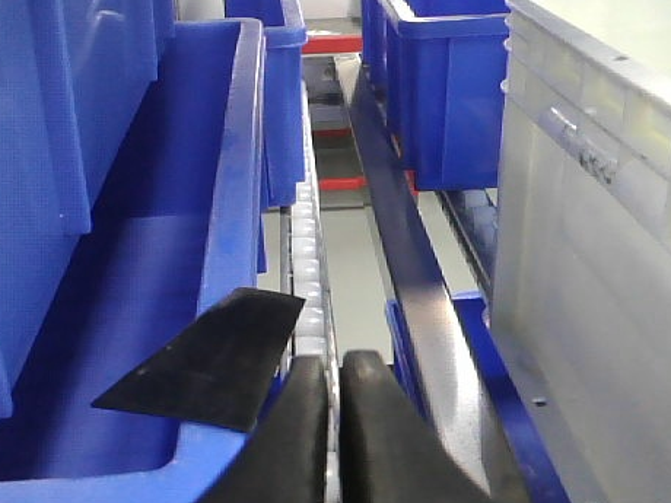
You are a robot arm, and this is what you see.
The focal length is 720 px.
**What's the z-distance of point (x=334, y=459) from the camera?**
About 11.2 cm.

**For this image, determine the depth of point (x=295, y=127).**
About 66.1 cm.

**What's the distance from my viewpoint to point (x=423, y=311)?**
About 48.1 cm.

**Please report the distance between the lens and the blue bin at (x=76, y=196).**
About 31.2 cm.

